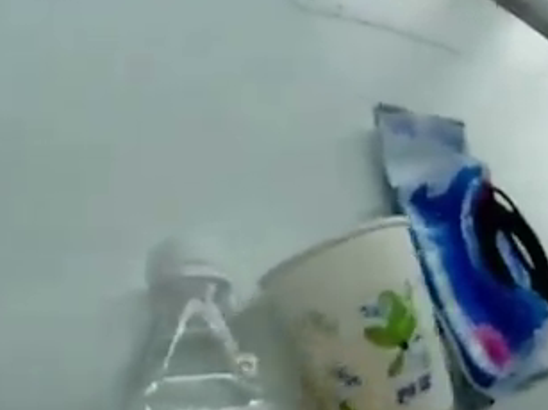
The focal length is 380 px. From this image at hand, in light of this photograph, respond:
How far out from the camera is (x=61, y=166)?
189 millimetres

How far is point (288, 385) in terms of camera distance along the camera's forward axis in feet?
0.528

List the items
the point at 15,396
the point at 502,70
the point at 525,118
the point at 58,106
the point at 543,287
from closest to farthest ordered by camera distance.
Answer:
the point at 15,396, the point at 58,106, the point at 543,287, the point at 525,118, the point at 502,70

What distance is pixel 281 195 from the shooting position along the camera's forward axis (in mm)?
221

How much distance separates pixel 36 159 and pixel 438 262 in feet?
0.784

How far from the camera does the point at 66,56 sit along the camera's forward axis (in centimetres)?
24.3

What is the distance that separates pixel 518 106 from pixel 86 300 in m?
0.590

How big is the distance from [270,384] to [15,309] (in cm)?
12.6

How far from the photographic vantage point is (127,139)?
0.694 feet

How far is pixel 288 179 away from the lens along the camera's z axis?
9.04 inches

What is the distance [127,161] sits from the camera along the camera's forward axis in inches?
7.99

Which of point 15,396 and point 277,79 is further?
point 277,79

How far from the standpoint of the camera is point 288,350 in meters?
0.170

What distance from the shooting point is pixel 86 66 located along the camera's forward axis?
240 millimetres

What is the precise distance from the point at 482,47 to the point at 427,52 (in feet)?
0.819

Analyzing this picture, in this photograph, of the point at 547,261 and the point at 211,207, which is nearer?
the point at 211,207

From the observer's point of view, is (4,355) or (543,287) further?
(543,287)

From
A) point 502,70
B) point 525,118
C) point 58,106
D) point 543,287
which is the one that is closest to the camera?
point 58,106

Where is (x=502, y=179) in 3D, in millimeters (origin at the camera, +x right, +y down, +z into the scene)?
(226, -37, 327)

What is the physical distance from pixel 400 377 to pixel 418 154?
18.0 centimetres

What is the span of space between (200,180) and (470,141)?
0.899ft

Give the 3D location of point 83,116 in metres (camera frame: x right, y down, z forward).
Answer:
(-0.116, -0.061, 0.213)

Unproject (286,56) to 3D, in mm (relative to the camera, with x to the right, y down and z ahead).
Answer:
(14, -129, 309)
